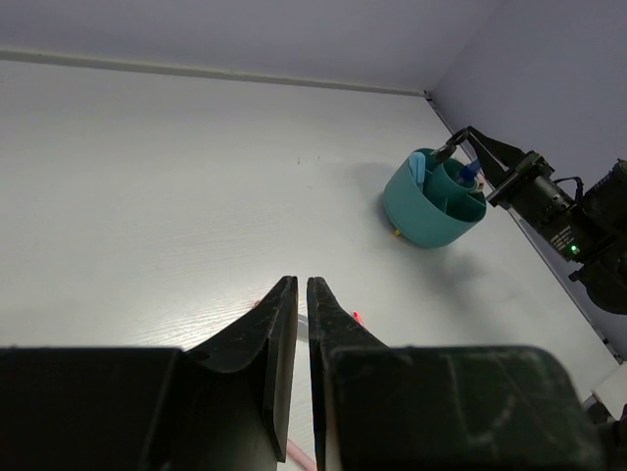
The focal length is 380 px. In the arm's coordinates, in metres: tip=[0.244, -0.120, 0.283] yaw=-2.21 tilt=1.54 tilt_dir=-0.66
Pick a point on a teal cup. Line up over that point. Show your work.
Teal cup: at (432, 215)
Where the gripper would land: (192, 423)
Gap right in the picture ≈ 0.272 m
Gap up in the picture ≈ 0.279 m
Picture right, in the arm's axes = (cos(yaw), sin(yaw)) = (cos(-2.21), sin(-2.21)) = (-0.597, -0.803)
Picture up, in the arm's axes = (-sin(yaw), cos(yaw)) = (0.803, -0.597)
Move = gap right × picture right + gap up × picture up = 0.272 × (-0.597, -0.803) + 0.279 × (0.803, -0.597) = (0.062, -0.385) m
Target = tip + move = (0.244, -0.120) + (0.062, -0.385) = (0.306, -0.505) m
Length of the move = √(0.062² + (-0.385)²) = 0.390 m
Lined up to begin with (within 0.02 m)? 0.390 ≥ 0.02, so no
